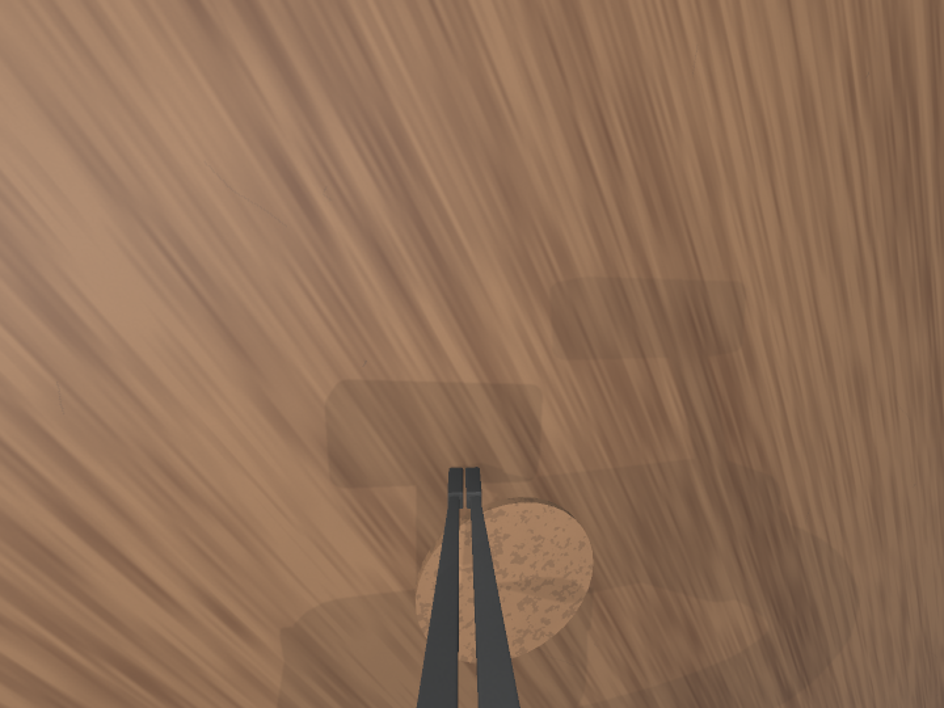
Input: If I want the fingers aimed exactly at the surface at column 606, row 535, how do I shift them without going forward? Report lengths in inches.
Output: Right: 2.8 inches, down: 1.9 inches.
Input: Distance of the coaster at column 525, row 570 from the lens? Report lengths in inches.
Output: 6.4 inches.
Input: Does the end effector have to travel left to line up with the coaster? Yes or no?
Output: No.
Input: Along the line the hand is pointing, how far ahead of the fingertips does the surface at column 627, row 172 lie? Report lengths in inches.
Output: 0.9 inches.
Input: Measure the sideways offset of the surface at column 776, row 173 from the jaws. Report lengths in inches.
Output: Right: 5.5 inches.
